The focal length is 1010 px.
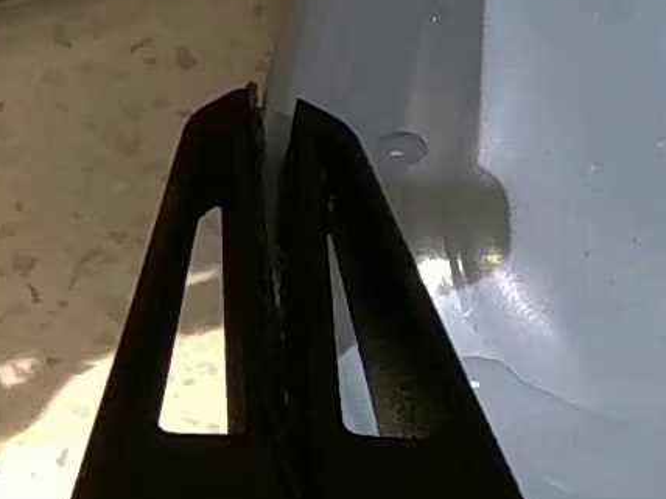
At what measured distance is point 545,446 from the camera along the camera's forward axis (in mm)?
179

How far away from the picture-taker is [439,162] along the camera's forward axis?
151 millimetres

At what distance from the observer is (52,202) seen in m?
0.14

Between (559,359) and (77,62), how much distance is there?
9.2cm

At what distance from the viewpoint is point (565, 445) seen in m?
0.18

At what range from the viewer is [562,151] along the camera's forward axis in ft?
0.52

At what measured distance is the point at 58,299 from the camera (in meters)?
0.15

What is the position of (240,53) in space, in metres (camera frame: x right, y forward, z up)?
(-0.014, 0.148, 0.029)

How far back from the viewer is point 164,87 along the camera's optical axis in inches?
5.72

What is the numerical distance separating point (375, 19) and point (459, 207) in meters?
0.04

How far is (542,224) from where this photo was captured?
0.16 meters

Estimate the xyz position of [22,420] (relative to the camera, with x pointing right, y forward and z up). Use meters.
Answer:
(-0.048, 0.154, -0.027)

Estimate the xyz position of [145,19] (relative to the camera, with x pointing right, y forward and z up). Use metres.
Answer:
(-0.027, 0.140, 0.033)

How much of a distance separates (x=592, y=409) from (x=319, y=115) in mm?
85

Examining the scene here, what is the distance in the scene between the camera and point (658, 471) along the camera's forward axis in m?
0.19
